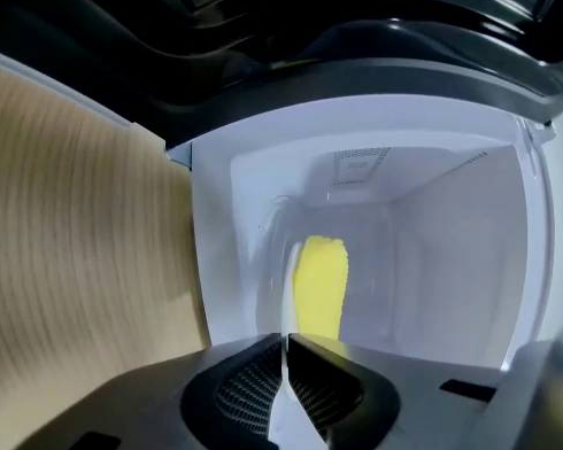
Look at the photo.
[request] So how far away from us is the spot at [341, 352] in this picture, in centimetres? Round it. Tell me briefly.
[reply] The distance between the lens and the spot at [341, 352] is 6 cm.
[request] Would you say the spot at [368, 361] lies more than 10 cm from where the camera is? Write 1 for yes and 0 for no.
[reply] 0
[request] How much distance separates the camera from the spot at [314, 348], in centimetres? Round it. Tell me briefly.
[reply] The range from the camera to the spot at [314, 348] is 7 cm.
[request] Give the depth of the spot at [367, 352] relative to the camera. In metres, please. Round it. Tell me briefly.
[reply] The spot at [367, 352] has a depth from the camera of 0.06 m.
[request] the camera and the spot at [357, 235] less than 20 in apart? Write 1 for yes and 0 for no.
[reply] 1
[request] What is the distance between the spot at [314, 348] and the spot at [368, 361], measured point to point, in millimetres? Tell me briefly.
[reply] The real-world distance between the spot at [314, 348] and the spot at [368, 361] is approximately 27 mm.
